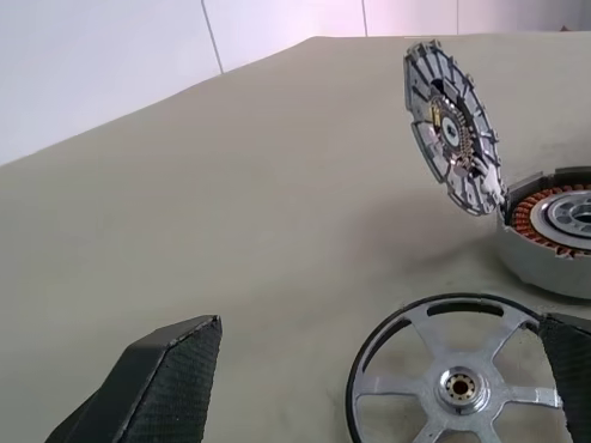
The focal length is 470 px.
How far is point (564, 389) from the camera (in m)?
0.09
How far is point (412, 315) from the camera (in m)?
0.18
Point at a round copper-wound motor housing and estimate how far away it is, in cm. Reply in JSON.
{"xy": [571, 259], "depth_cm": 21.2}
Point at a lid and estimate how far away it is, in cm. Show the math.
Position in the image: (454, 133)
Opposite edges: (415, 44), (488, 212)
Apparent span = √((488 − 415)² + (212 − 44)²) = 183 px
Physical span ≈ 8.6 cm
Depth = focal length × physical span ÷ apparent span = 470 × 8.6 ÷ 183 = 22.1 cm
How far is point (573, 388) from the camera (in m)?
0.09
